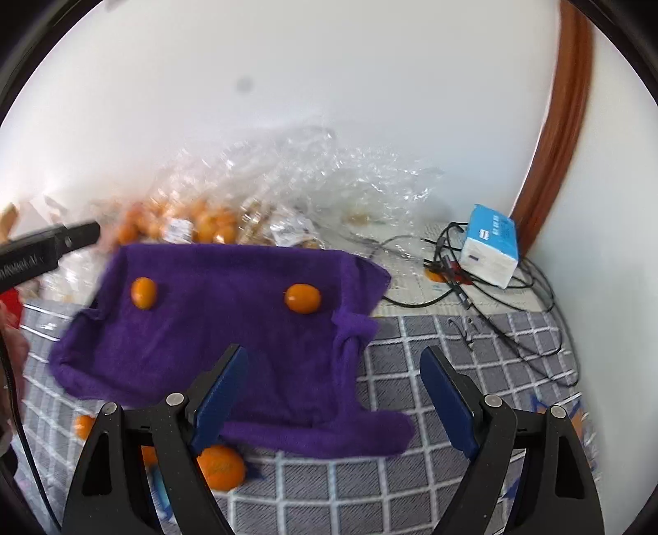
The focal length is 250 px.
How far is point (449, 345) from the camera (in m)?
0.254
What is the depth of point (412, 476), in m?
0.162
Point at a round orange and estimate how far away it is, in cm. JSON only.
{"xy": [222, 467], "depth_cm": 13.9}
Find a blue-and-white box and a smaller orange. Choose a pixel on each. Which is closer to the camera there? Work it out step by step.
Blue-and-white box: pixel (490, 251), depth ≈ 30.6 cm
Smaller orange: pixel (302, 298), depth ≈ 25.7 cm
Comparison: 25.7 < 30.6
Closer to the camera: smaller orange
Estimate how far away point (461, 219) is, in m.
0.454
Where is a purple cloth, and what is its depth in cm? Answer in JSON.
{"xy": [220, 296], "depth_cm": 27.7}
